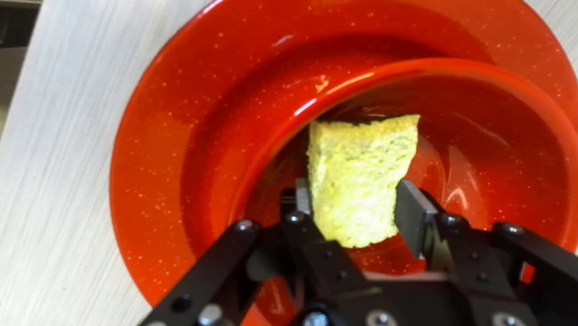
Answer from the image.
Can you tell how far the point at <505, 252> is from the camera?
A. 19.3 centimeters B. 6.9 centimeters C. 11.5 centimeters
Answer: C.
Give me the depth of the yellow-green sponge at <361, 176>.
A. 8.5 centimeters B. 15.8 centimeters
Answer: B.
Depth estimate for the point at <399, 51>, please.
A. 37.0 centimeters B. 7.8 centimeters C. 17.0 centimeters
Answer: C.
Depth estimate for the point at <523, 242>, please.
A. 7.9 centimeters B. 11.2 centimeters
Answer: B.
